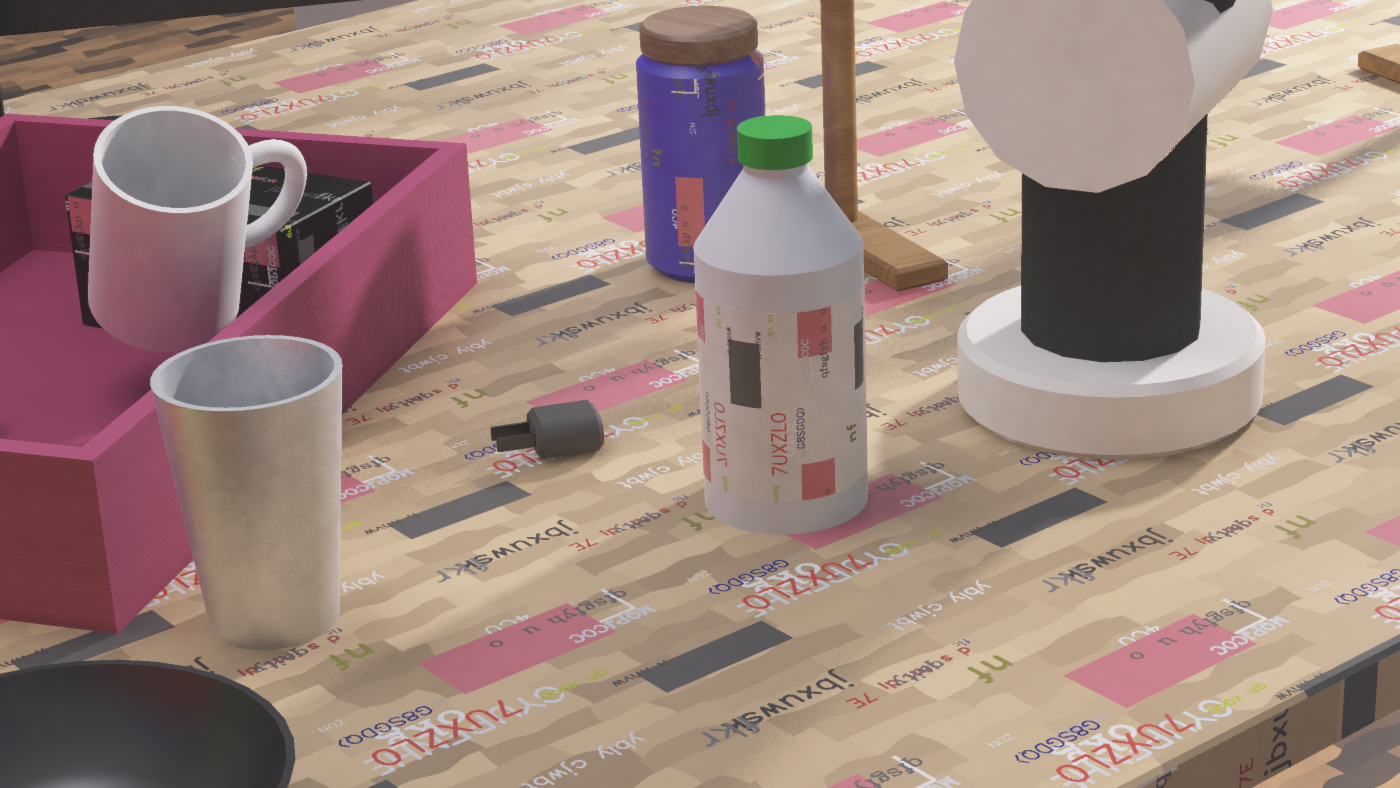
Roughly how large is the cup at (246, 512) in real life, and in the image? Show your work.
Actual span ≈ 12.1 cm
Edge pixels: (246, 336), (246, 648)
Span in pixels = 648 - 336 = 312 px
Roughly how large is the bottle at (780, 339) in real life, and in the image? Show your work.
Actual span ≈ 17.2 cm
Edge pixels: (775, 115), (785, 534)
Span in pixels = √((785 - 775)² + (534 - 115)²) = 419 px
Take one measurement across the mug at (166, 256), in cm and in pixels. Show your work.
Actual span ≈ 11.0 cm
Edge pixels: (134, 346), (217, 118)
Span in pixels = √((217 - 134)² + (346 - 118)²) = 243 px
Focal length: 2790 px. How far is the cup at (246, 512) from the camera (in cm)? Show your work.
Distance from the camera = focal length × actual span / span in pixels = 2790 × 12.1 / 312 = 108.2 cm
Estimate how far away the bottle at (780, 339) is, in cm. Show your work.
Distance from the camera = focal length × actual span / span in pixels = 2790 × 17.2 / 419 = 114.5 cm
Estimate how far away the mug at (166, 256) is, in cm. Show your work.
Distance from the camera = focal length × actual span / span in pixels = 2790 × 11.0 / 243 = 126.3 cm
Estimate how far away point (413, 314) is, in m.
1.349
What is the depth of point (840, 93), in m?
1.419
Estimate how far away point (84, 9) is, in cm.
155.8
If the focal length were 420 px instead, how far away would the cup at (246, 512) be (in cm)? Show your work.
Distance from the camera = focal length × actual span / span in pixels = 420 × 12.1 / 312 = 16.3 cm
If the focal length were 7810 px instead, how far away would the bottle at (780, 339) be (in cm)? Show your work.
Distance from the camera = focal length × actual span / span in pixels = 7810 × 17.2 / 419 = 320.6 cm
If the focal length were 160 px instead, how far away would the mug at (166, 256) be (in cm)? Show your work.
Distance from the camera = focal length × actual span / span in pixels = 160 × 11.0 / 243 = 7.2 cm
